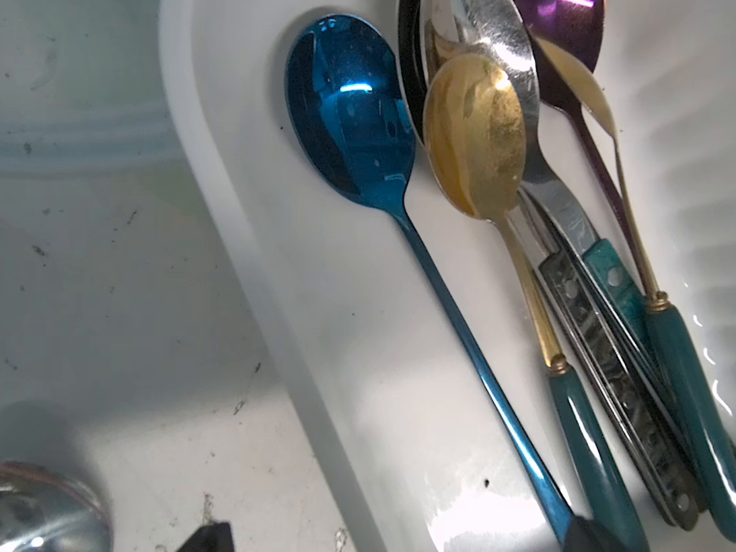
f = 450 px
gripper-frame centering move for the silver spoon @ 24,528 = Left by 99 mm and down by 23 mm.
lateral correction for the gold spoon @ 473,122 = Right by 21 mm.
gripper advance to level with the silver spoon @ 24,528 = 14 mm.
